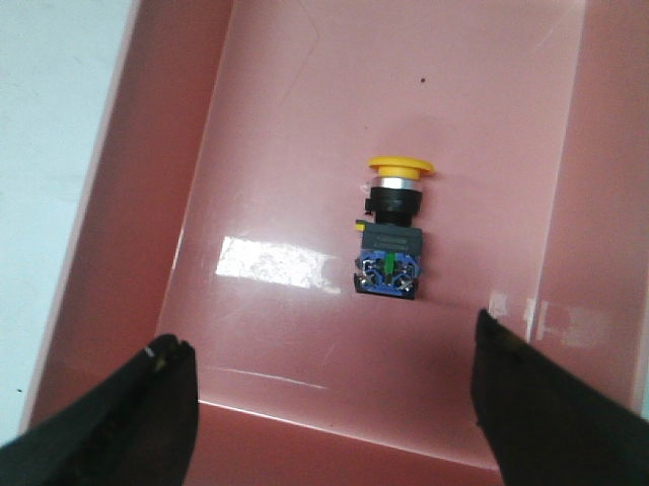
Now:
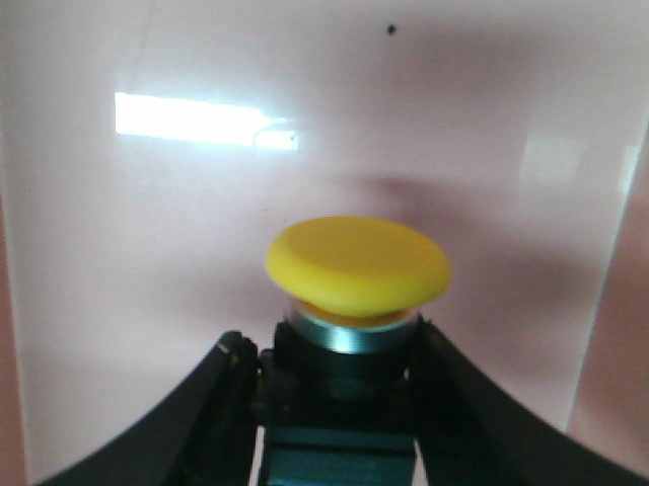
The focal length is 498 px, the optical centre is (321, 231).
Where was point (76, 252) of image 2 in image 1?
[234, 172]
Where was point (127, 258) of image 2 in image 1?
[261, 179]
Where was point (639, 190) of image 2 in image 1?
[561, 163]
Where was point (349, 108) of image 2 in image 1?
[397, 106]
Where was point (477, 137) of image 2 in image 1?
[467, 127]
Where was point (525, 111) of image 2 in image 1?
[494, 115]
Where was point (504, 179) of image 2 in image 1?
[482, 151]
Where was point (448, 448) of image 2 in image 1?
on the gripper
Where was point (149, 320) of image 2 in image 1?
[266, 218]
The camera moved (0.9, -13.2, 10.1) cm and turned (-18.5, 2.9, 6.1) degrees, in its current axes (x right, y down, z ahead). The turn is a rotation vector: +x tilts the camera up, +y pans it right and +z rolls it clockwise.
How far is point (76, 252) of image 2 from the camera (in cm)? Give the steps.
Same point in image 1: (234, 172)
Lens distortion: small
With the camera's turn undone = (234, 172) rotated by (18.5, -2.9, -6.1) degrees = (182, 7)
Shift in y = 7 - 252 = -245 px
Pixels from centre = 7 - 231 = -224 px
Depth = (focal length × move down - pixels from centre × move ahead) / shift = (498 × (-13.2) - (-224) × 10.1) / (-245) = (-6573.6 - (-2262.4)) / (-245) = -4311.2 / (-245) = 17.6 cm
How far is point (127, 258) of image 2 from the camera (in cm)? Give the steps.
Same point in image 1: (261, 179)
Lens distortion: small
With the camera's turn undone = (261, 179) rotated by (18.5, -2.9, -6.1) degrees = (214, 13)
Shift in y = 13 - 258 = -245 px
Pixels from centre = 13 - 231 = -218 px
Depth = (focal length × move down - pixels from centre × move ahead) / shift = (498 × (-13.2) - (-218) × 10.1) / (-245) = (-6573.6 - (-2201.8)) / (-245) = -4371.8 / (-245) = 17.8 cm
